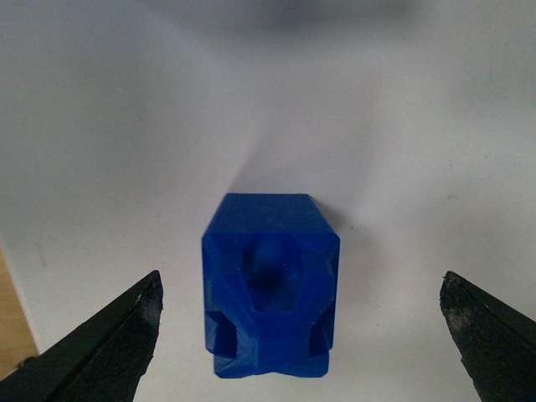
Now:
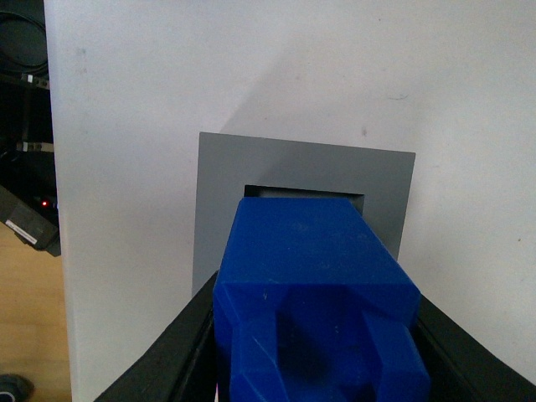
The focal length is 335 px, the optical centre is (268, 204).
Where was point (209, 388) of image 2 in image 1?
on the gripper
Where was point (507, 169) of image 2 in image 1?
out of view
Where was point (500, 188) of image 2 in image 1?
out of view
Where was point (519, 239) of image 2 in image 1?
out of view
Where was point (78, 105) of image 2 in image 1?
out of view
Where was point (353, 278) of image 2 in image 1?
on the gripper
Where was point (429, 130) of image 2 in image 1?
out of view
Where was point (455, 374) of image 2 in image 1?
on the gripper
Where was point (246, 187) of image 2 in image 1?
moved
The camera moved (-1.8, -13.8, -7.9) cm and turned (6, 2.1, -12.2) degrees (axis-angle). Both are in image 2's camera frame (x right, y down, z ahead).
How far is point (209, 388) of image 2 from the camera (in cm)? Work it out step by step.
In image 1: it moves with the camera, so can't triangulate
Estimated depth ~ 7.6 cm
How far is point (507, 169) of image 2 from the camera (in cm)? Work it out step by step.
In image 1: out of view, so can't triangulate
Estimated depth ~ 23.1 cm
